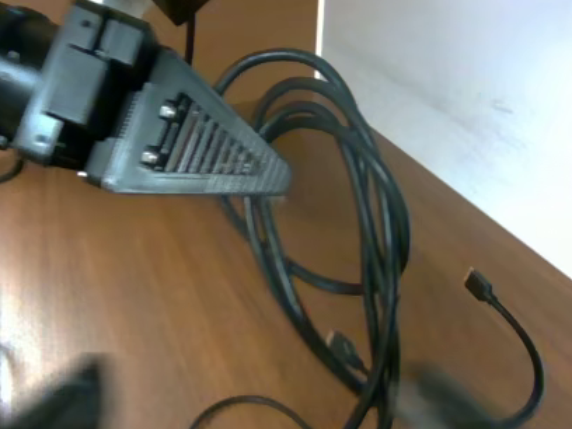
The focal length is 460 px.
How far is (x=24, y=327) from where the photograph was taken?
1.857 ft

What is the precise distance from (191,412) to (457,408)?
1.534ft

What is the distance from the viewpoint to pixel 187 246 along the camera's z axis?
2.254 feet

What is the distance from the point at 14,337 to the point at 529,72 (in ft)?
2.471

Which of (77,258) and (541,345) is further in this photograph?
(77,258)

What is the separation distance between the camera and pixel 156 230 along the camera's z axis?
71.5 cm

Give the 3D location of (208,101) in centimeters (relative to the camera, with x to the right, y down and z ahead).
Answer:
(-3.5, -5.0, 20.2)

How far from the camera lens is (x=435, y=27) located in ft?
2.450

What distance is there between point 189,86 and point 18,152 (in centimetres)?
7.4

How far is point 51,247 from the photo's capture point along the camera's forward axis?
0.681 meters

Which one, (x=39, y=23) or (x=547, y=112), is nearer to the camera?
(x=39, y=23)

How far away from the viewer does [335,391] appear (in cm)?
50.6

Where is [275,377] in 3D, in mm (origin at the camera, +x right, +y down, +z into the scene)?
(-13, 187, 518)

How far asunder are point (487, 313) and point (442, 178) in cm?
29.7

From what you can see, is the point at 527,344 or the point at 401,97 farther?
the point at 401,97

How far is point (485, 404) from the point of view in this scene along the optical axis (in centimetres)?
49.9

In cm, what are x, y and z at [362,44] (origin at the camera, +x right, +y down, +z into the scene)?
(15.3, -34.5, 93.3)

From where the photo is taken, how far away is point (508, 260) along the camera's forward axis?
0.672 metres

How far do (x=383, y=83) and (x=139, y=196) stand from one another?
51.4 centimetres

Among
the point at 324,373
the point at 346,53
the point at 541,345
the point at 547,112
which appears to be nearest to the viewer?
the point at 324,373

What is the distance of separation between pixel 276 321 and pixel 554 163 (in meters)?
0.424

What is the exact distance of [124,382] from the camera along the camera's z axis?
50.9 cm

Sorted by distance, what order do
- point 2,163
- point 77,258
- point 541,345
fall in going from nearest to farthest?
point 541,345, point 77,258, point 2,163
